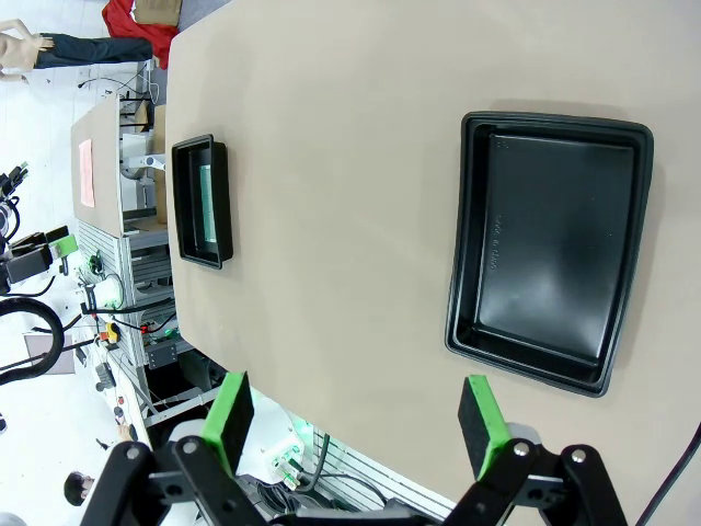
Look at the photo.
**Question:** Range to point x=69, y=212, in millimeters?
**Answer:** ~2483 millimeters

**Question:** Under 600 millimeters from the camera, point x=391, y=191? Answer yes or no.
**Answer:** yes

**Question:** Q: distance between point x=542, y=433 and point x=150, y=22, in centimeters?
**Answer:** ~294.5 centimeters

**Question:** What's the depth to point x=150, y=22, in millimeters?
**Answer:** ~2012 millimeters

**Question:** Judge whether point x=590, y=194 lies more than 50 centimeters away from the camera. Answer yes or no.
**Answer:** no

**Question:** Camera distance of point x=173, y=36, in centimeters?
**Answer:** ~219.3 centimeters

